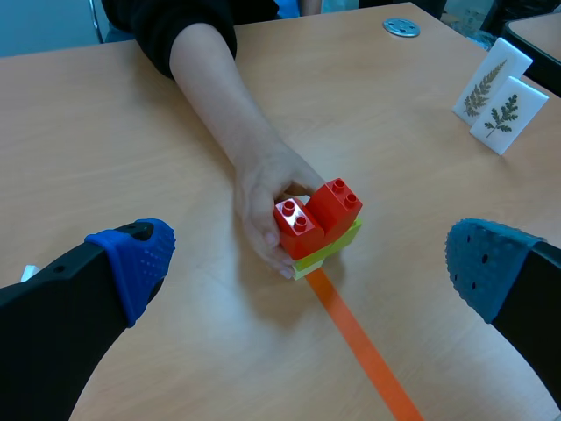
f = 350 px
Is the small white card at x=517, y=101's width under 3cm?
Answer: No
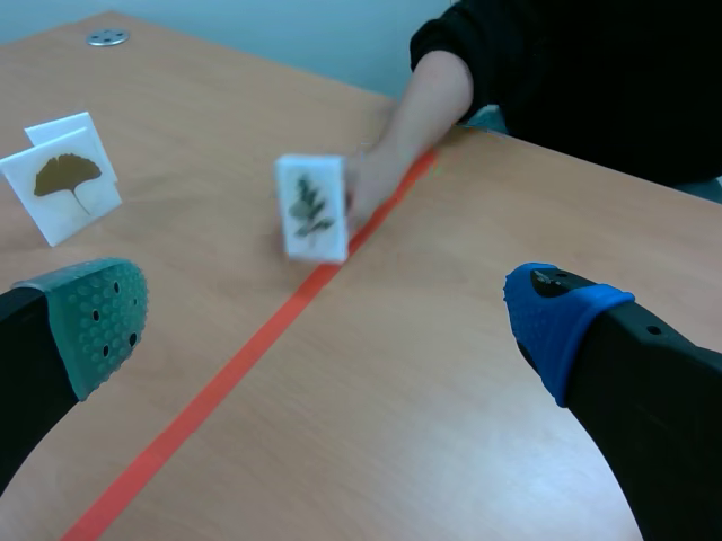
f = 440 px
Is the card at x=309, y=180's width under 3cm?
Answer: No
